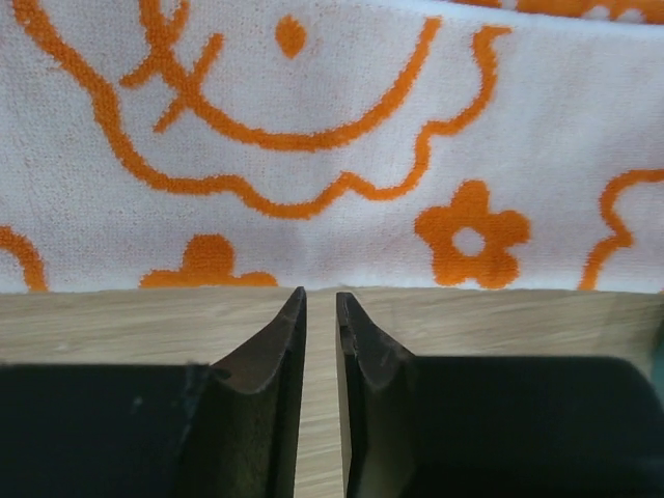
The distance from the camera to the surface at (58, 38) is 119 millimetres.
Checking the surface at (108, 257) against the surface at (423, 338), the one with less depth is the surface at (108, 257).
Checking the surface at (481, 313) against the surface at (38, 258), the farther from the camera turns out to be the surface at (481, 313).
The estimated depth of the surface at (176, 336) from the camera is 185 millimetres.
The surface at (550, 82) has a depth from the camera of 172 millimetres.
